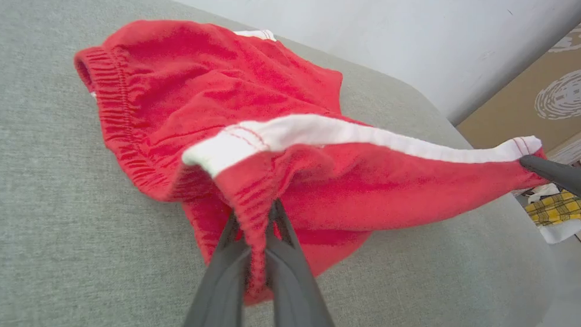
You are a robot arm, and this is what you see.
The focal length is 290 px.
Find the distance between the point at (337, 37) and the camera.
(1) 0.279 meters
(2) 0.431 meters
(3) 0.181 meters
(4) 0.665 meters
4
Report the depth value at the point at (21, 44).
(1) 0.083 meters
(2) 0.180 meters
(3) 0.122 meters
2
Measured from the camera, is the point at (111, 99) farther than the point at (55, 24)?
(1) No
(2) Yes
1
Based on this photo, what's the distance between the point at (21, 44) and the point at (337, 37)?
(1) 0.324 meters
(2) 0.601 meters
2
